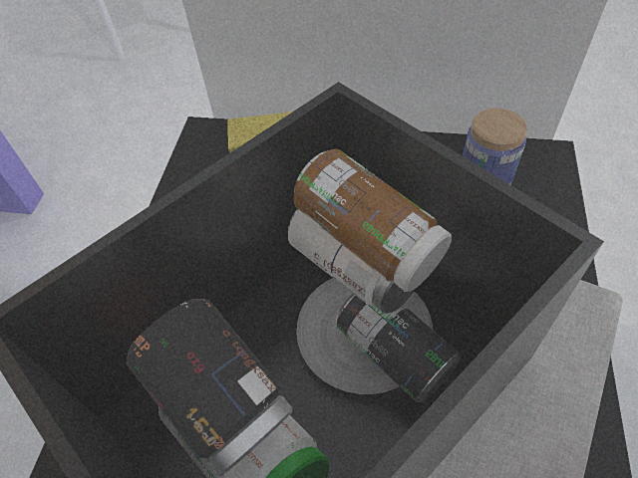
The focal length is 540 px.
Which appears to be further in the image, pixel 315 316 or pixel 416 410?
pixel 315 316

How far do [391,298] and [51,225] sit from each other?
4.978ft

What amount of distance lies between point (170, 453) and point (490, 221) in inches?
15.71

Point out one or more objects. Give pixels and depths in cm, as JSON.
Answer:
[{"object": "can", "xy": [399, 346], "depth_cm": 53.6}, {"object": "jar", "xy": [207, 383], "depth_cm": 36.1}]

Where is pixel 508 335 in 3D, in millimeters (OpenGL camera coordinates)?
(136, -69, -389)

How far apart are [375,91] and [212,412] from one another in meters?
0.705

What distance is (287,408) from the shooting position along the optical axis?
1.254 ft

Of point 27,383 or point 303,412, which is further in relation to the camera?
point 303,412

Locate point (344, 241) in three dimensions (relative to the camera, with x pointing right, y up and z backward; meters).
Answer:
(0.023, -0.002, -0.481)

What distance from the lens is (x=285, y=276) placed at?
687 mm

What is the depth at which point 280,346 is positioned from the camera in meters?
0.630

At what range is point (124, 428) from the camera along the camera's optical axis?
0.582m

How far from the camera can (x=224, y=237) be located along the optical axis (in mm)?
567

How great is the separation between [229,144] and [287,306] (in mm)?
282

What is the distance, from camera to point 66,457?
1.161 feet

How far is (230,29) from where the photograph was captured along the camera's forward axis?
880 millimetres

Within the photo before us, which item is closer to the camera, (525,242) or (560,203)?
(525,242)

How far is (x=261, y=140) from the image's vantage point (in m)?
0.523
